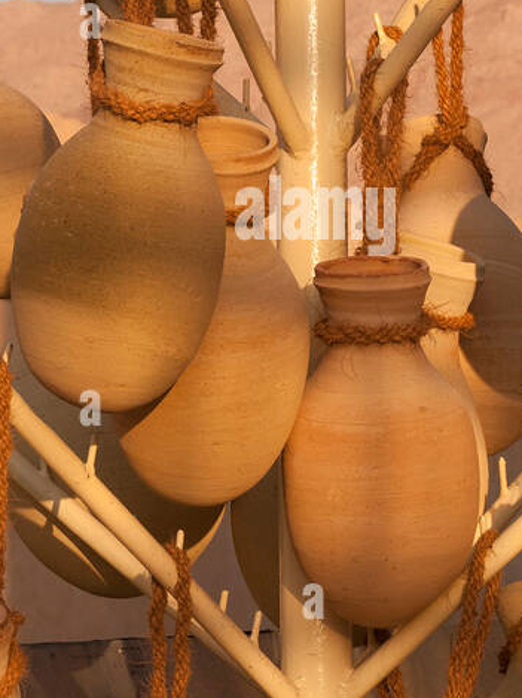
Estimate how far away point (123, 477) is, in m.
2.266
